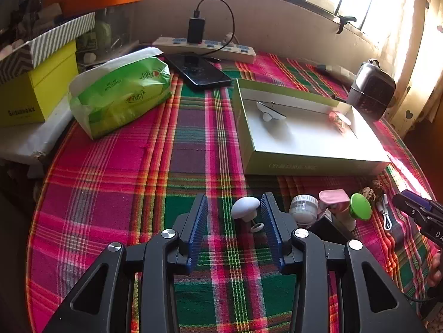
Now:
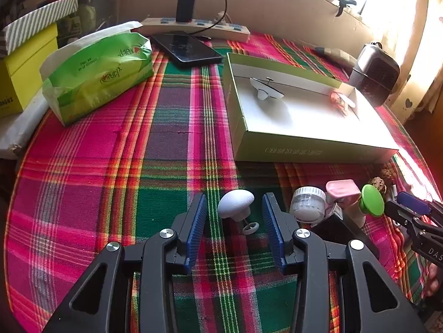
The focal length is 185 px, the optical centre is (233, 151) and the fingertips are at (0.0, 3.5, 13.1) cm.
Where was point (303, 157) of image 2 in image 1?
[302, 171]
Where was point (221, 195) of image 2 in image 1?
[233, 201]
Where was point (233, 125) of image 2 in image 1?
[243, 145]
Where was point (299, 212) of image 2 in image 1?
[295, 215]
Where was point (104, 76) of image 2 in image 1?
[129, 98]
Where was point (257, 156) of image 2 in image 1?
[262, 170]
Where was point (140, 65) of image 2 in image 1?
[161, 88]
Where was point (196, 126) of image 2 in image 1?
[211, 145]
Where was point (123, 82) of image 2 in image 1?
[146, 103]
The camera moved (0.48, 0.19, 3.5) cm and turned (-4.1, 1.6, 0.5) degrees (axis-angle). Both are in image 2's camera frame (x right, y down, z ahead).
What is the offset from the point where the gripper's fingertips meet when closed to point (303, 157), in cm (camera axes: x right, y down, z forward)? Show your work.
Same point in image 1: (302, 171)
Lens distortion: small
Corrected for the turn = (302, 171) rotated by (4.1, -1.6, -0.5) degrees = (296, 157)
Parallax in x = 296 - 303 = -7 px, too small to triangulate
Depth ≈ 16.4 cm
Right of the camera ≈ 6.5 cm
Down from the camera ≈ 0.6 cm
From the fingertips = (right, down, depth) - fingertips = (6.5, 0.6, 16.4) - (0.0, 3.5, 13.1) = (6.5, -2.9, 3.3) cm
Between the fingers? no
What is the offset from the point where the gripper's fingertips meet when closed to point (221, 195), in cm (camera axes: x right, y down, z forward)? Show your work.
Same point in image 1: (233, 201)
Lens distortion: small
Corrected for the turn = (233, 201) rotated by (4.1, -1.6, -0.5) degrees = (228, 187)
Parallax in y = 187 - 195 = -8 px, too small to triangulate
Depth ≈ 13.6 cm
Right of the camera = (x - centre x) * depth / focal length = (221 - 233) * 13.6 / 185 = -0.9 cm
Down from the camera = (y - centre y) * depth / focal length = (195 - 151) * 13.6 / 185 = 3.2 cm
From the fingertips = (right, down, depth) - fingertips = (-0.9, 3.2, 13.6) - (0.0, 3.5, 13.1) = (-0.9, -0.3, 0.5) cm
Between the fingers? maybe
